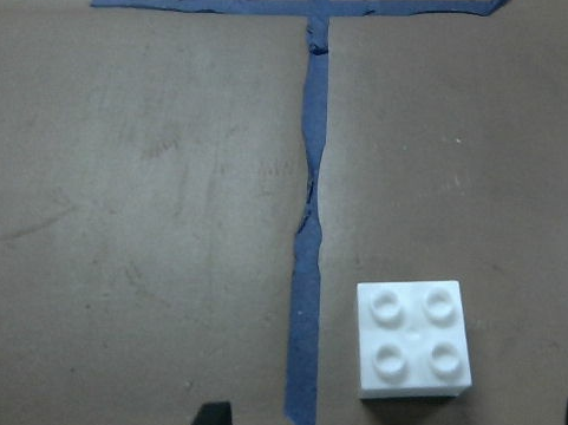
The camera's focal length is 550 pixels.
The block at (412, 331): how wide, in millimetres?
31

